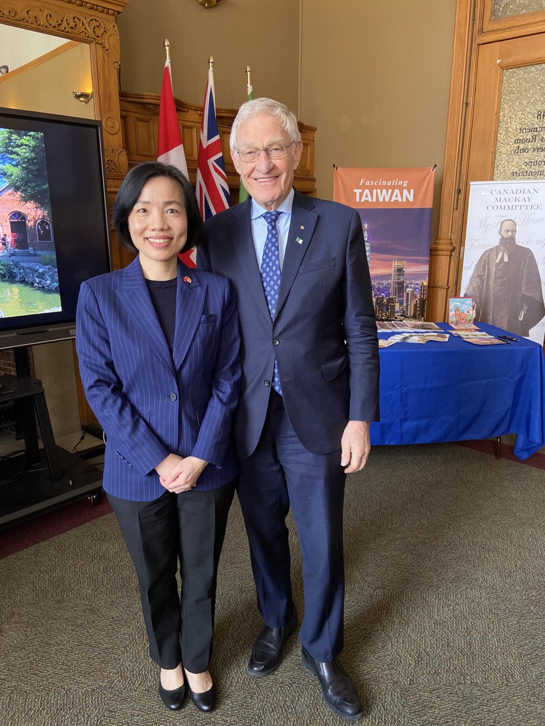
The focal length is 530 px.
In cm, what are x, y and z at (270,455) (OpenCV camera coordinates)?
(0, 27, 153)

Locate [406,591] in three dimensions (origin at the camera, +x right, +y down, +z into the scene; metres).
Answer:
(0.52, 0.89, 2.07)

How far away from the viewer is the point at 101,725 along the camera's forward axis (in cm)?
150

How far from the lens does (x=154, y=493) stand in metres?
1.35

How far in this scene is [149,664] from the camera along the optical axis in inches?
67.4

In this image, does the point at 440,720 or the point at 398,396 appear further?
the point at 398,396

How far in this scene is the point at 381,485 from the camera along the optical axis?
2959 millimetres

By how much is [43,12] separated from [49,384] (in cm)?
208

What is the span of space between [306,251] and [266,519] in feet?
2.64

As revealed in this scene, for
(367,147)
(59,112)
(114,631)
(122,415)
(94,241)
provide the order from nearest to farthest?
(122,415) < (114,631) < (94,241) < (59,112) < (367,147)

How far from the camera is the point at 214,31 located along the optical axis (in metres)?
4.02

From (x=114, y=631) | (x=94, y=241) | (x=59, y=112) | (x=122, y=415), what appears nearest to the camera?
(x=122, y=415)

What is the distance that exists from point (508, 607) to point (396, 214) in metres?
2.73

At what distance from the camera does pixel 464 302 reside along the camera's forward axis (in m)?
3.45

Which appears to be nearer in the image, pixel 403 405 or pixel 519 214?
pixel 403 405

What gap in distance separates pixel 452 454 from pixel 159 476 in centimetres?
248

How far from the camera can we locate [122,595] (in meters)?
2.04

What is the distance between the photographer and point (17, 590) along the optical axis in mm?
2094

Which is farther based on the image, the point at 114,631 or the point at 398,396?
the point at 398,396

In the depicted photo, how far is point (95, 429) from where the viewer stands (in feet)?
11.6

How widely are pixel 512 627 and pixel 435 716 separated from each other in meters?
0.53

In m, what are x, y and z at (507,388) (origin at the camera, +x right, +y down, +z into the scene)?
(1.32, 0.14, 2.99)

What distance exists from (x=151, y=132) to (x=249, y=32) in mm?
1504
